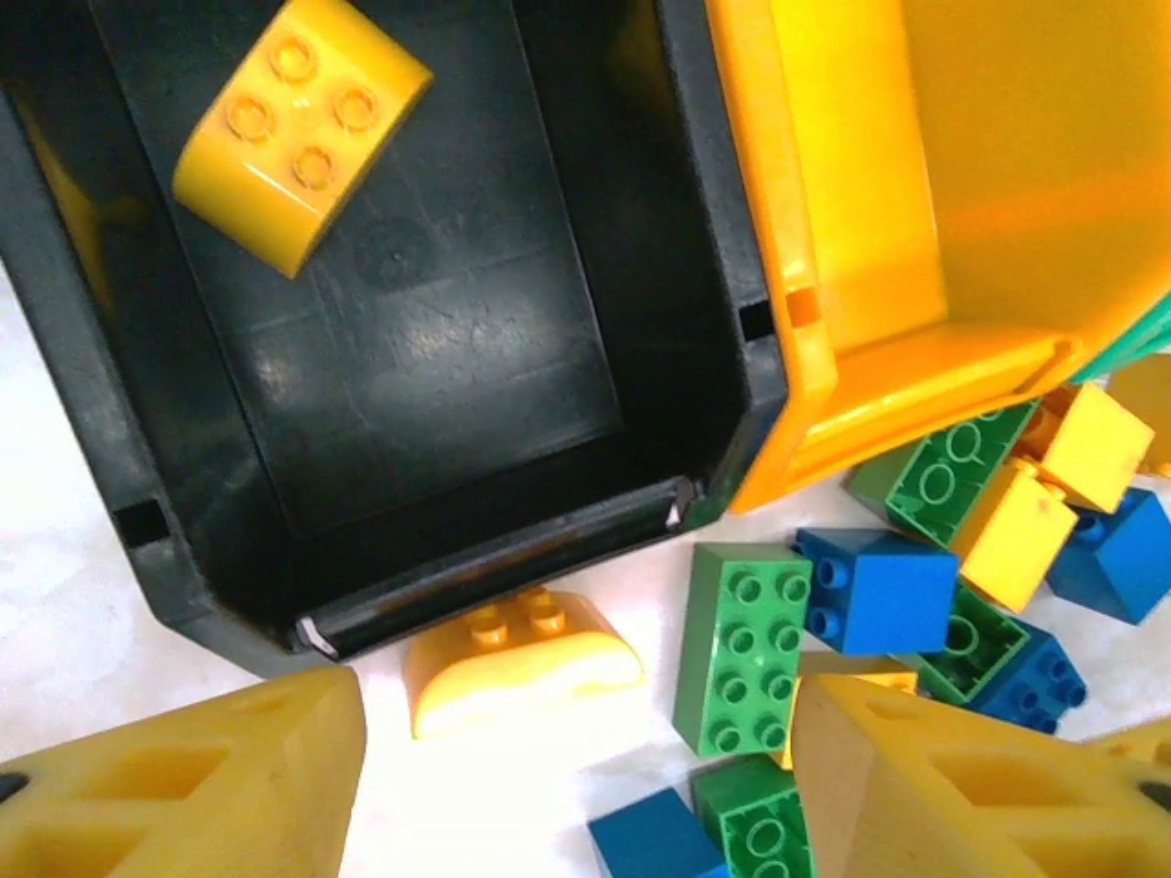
### In a frame centered on the yellow lego near 299,123 with image x pointing right, is the x coordinate of the green lego near 751,589 positive or negative?
positive

### To back away from the blue brick near 884,586, should the gripper move toward the right or left side of the image?
left

### In pixel coordinates, is x of the blue brick near 884,586 minus x of the yellow lego near 299,123 positive or negative?
positive

